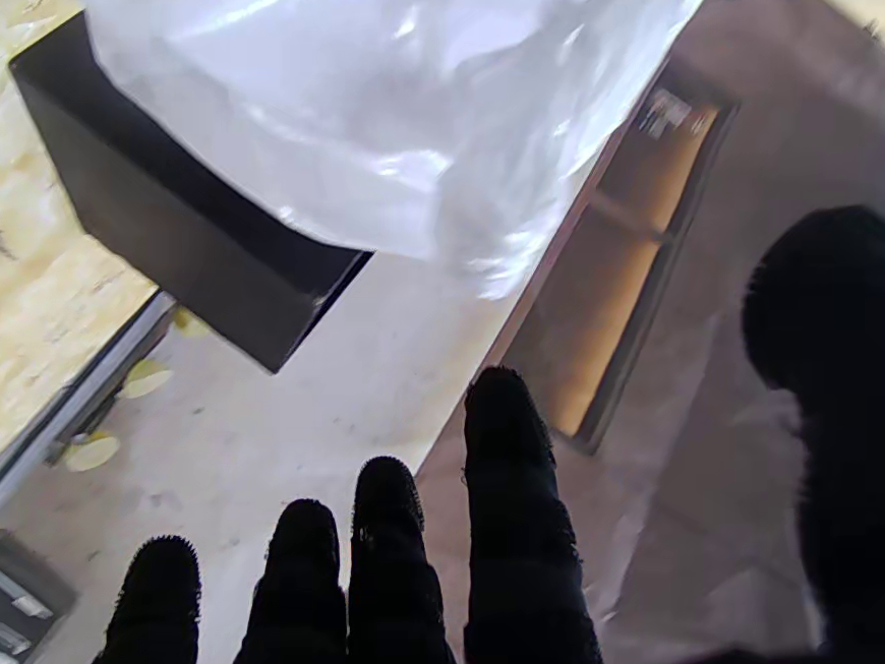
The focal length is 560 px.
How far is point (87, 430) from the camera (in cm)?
53.4
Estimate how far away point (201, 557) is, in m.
0.51
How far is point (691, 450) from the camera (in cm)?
62.8
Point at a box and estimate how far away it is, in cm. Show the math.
Location: (254, 278)
Opposite edges: (11, 61), (318, 318)
Apparent size = sqrt((318 - 11)^2 + (318 - 61)^2) = 400 px
Actual size ≈ 14.7 cm
Distance = focal length * actual size / apparent size = 560 * 14.7 / 400 = 20.6 cm
